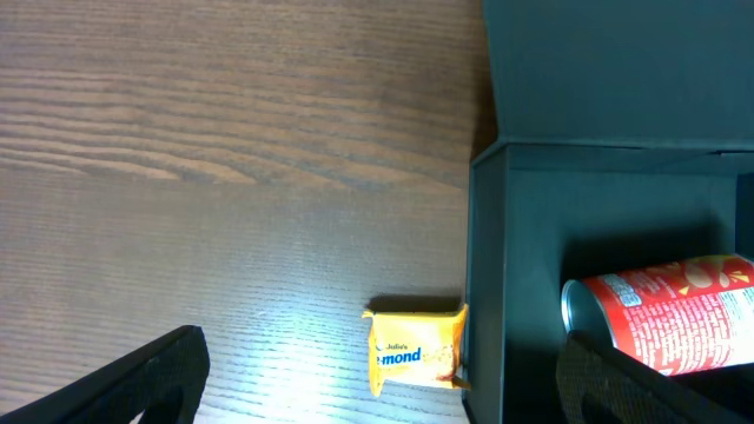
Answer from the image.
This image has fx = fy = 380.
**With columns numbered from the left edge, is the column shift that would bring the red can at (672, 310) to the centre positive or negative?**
Negative.

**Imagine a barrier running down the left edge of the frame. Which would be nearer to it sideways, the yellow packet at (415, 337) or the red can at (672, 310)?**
The yellow packet.

